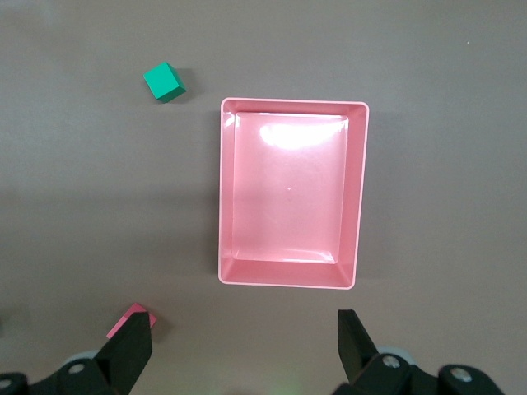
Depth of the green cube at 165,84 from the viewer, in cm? 55.9 cm
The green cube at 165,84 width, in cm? 5.4 cm
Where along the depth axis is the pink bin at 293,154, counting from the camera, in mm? 623 mm
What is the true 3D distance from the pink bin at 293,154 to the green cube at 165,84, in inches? 10.4 in
